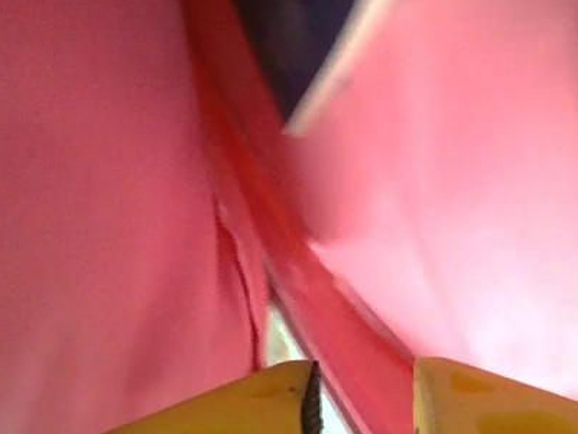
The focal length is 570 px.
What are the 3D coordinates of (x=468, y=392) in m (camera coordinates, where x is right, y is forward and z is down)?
(0.025, 0.077, 0.024)

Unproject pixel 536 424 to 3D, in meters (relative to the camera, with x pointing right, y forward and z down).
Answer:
(0.031, 0.070, 0.026)

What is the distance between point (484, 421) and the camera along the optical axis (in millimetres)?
69

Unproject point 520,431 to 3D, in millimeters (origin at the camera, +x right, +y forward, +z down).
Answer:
(29, 71, 27)

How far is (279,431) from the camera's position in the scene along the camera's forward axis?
7.2 cm

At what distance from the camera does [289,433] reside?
2.92 inches

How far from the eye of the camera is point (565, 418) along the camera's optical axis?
0.069 meters

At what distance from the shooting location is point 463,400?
0.245 feet

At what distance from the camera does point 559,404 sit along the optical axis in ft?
0.232

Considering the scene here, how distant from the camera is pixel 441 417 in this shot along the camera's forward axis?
0.244 ft

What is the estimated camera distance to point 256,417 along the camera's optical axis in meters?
0.074

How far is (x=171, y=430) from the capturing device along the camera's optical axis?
7.5 centimetres
